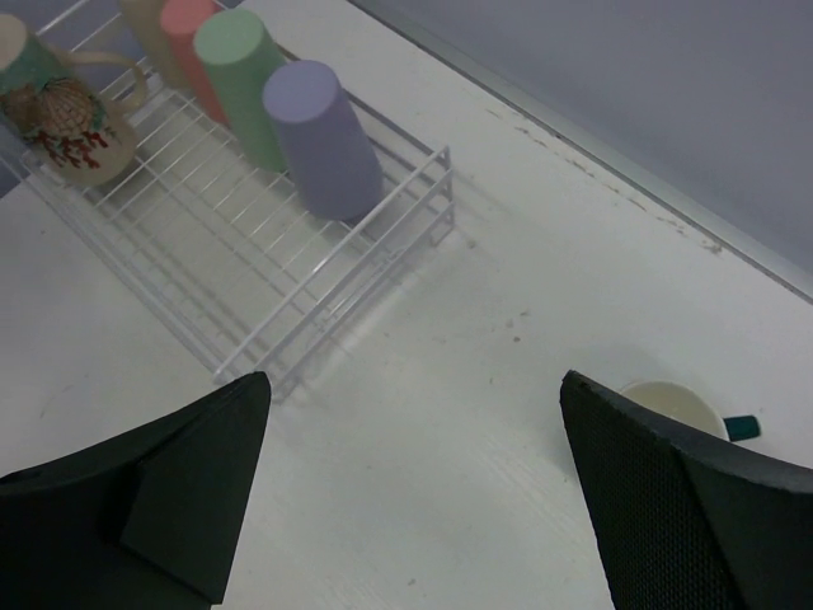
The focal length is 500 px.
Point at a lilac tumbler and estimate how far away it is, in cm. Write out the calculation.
Location: (334, 165)
Edges: (286, 156), (361, 126)
Span in pixels = sqrt((361 - 286)^2 + (156 - 126)^2) = 81 px
True span: about 6.6 cm
Distance = focal length * true span / span in pixels = 500 * 6.6 / 81 = 40.7 cm
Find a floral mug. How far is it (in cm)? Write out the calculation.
Location: (78, 130)
Edges: (41, 156), (79, 52)
Span in pixels = sqrt((79 - 41)^2 + (156 - 52)^2) = 111 px
True span: about 10.5 cm
Distance = focal length * true span / span in pixels = 500 * 10.5 / 111 = 47.3 cm
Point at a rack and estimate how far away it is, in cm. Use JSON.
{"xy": [255, 280], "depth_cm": 52.1}
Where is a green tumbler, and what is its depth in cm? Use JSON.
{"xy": [238, 54], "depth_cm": 39.4}
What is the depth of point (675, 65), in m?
0.437
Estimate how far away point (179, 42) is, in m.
0.452
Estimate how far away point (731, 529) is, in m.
0.068
